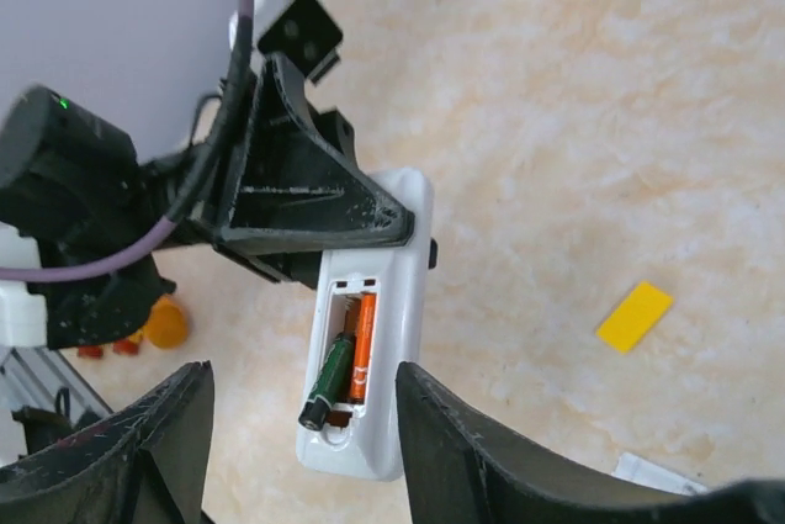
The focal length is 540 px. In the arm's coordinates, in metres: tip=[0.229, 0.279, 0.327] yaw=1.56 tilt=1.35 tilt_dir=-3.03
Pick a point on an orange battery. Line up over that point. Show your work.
Orange battery: at (361, 349)
Going straight down, the gripper lands at: (382, 420)
Gap right in the image ≈ -0.006 m
Gap up in the image ≈ 0.028 m
Image right, in the arm's axes = (cos(yaw), sin(yaw)) = (cos(1.56), sin(1.56)) = (0.011, 1.000)
Image up, in the arm's axes = (-sin(yaw), cos(yaw)) = (-1.000, 0.011)
Move = gap right × image right + gap up × image up = -0.006 × (0.011, 1.000) + 0.028 × (-1.000, 0.011) = (-0.028, -0.006) m
New position = tip + move = (0.229, 0.279) + (-0.028, -0.006) = (0.201, 0.273) m
Length of the move = √((-0.028)² + (-0.006)²) = 0.029 m
Lined up before the move (within 0.02 m)? 0.029 ≥ 0.02, so no
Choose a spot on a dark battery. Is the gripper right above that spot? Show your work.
Dark battery: at (325, 384)
Going straight down, the gripper lands at: (382, 420)
Gap right in the image ≈ -0.020 m
Gap up in the image ≈ 0.016 m
Image right, in the arm's axes = (cos(yaw), sin(yaw)) = (cos(1.56), sin(1.56)) = (0.011, 1.000)
Image up, in the arm's axes = (-sin(yaw), cos(yaw)) = (-1.000, 0.011)
Move = gap right × image right + gap up × image up = -0.020 × (0.011, 1.000) + 0.016 × (-1.000, 0.011) = (-0.016, -0.020) m
New position = tip + move = (0.229, 0.279) + (-0.016, -0.020) = (0.213, 0.259) m
Length of the move = √((-0.016)² + (-0.020)²) = 0.026 m
Lined up (within 0.02 m)? 0.026 ≥ 0.02, so no
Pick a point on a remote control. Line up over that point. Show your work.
Remote control: at (383, 413)
Going straight down, the gripper lands at: (382, 420)
Gap right in the image ≈ 0.000 m
Gap up in the image ≈ 0.003 m
Image right, in the arm's axes = (cos(yaw), sin(yaw)) = (cos(1.56), sin(1.56)) = (0.011, 1.000)
Image up, in the arm's axes = (-sin(yaw), cos(yaw)) = (-1.000, 0.011)
Move = gap right × image right + gap up × image up = 0.000 × (0.011, 1.000) + 0.003 × (-1.000, 0.011) = (-0.003, 0.000) m
New position = tip + move = (0.229, 0.279) + (-0.003, 0.000) = (0.226, 0.279) m
Length of the move = √((-0.003)² + 0.000²) = 0.003 m
Lined up before the move (within 0.02 m)? 0.003 < 0.02, so yes
